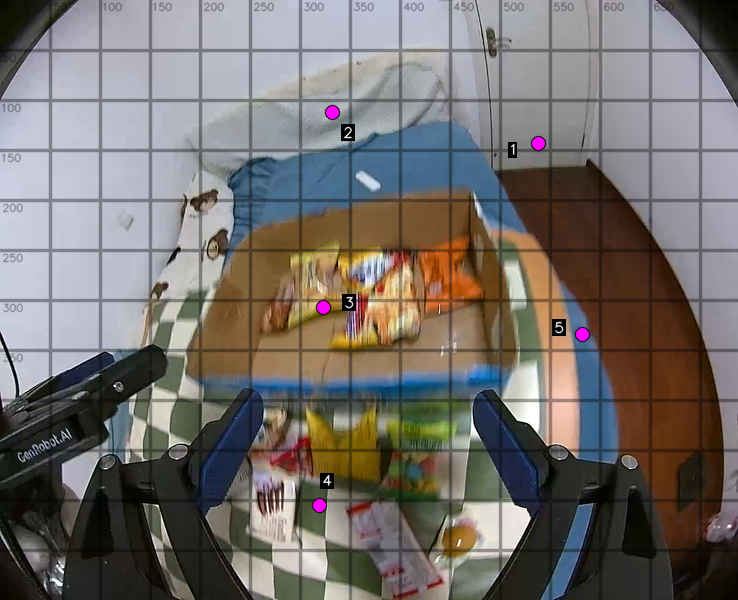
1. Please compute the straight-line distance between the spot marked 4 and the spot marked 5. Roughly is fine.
About 14 inches, straight-line.
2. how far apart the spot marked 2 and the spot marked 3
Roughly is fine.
Close to 51 inches.
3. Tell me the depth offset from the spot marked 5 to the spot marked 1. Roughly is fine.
44 inches farther.
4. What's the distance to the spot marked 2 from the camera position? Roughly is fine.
Depth: 46 inches.
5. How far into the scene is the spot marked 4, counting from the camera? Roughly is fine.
I'd estimate 10 inches.
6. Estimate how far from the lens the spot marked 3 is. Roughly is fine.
14 inches, roughly.
